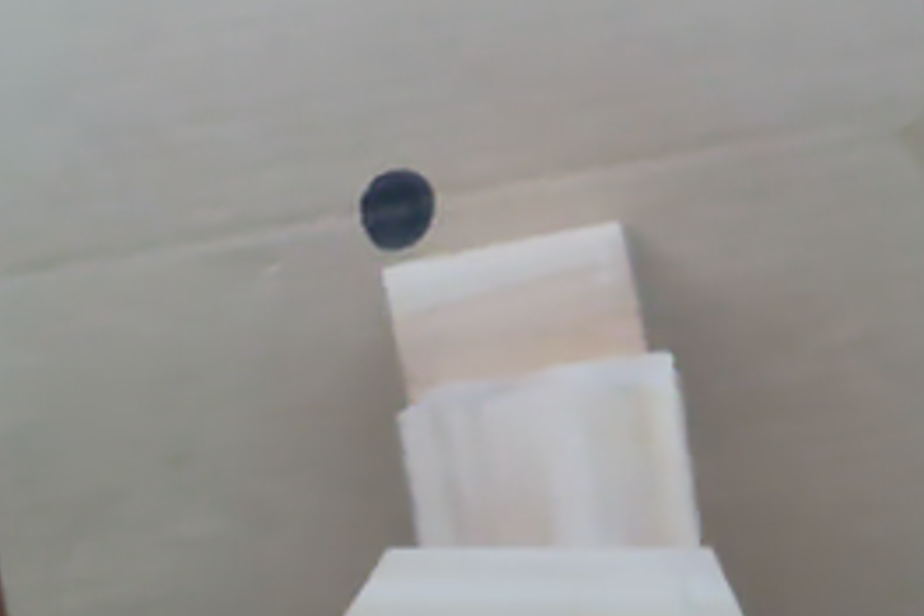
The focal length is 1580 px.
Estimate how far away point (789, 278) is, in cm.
44.1
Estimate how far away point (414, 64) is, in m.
0.441
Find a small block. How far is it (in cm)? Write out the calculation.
Position in the image: (509, 309)
Opposite edges: (398, 334), (631, 286)
Apparent span = sqrt((631 - 398)^2 + (334 - 286)^2) = 238 px
Physical span: about 5.8 cm
Distance = focal length * physical span / apparent span = 1580 * 5.8 / 238 = 38.5 cm
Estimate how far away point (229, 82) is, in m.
0.444
